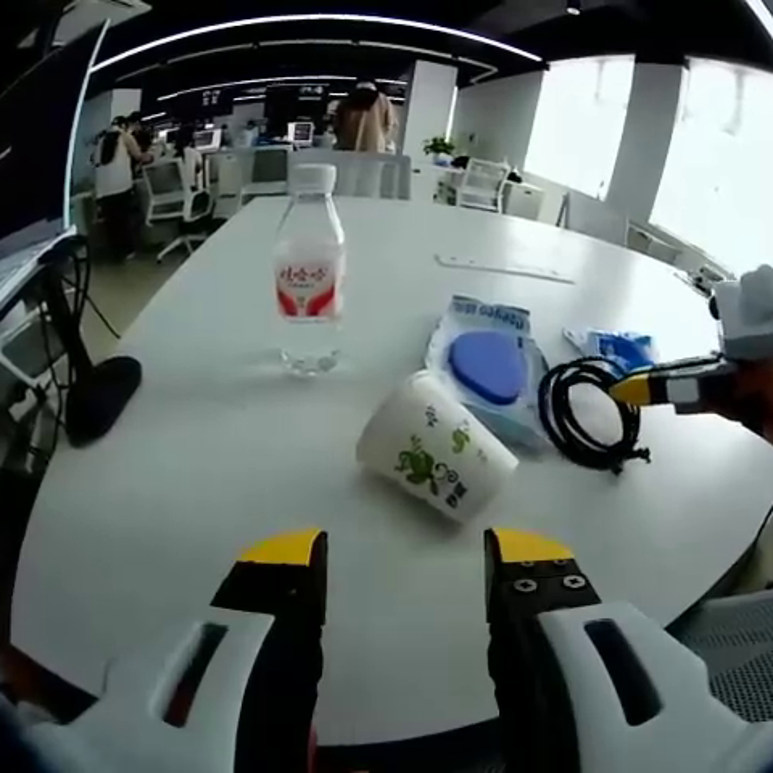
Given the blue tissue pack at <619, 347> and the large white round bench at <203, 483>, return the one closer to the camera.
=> The large white round bench is nearer.
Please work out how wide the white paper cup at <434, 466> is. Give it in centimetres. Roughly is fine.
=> Something like 8 cm.
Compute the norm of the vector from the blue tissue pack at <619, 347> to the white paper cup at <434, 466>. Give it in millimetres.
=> It comes to 349 mm.
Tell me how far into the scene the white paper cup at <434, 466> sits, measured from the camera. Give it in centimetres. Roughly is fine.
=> Somewhere near 18 cm.
